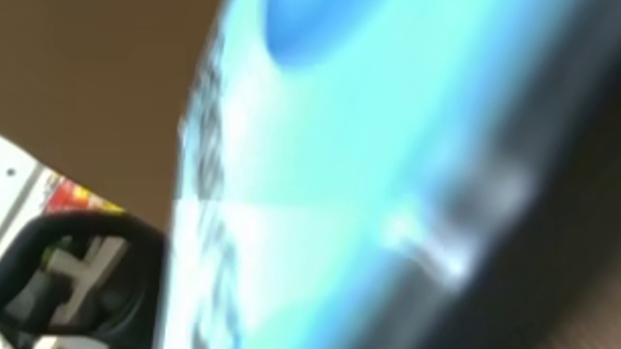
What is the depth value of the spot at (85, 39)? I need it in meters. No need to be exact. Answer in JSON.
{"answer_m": 0.75}
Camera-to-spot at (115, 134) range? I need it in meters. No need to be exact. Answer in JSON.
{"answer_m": 0.81}
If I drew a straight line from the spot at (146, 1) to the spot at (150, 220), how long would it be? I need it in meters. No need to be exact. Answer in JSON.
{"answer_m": 0.29}
